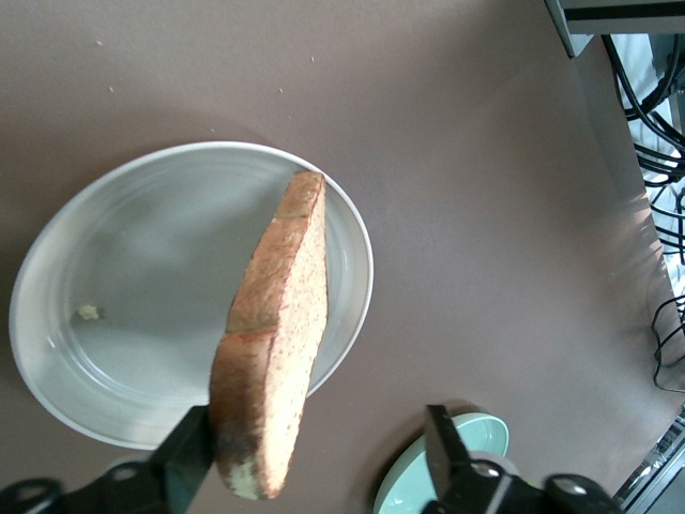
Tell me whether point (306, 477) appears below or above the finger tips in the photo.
Below.

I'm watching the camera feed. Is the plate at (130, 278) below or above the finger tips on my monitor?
Above.

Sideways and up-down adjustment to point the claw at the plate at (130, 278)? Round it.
Left: 4 in, up: 2 in.

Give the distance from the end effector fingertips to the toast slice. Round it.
2 in.

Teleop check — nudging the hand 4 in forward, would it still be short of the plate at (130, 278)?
No.

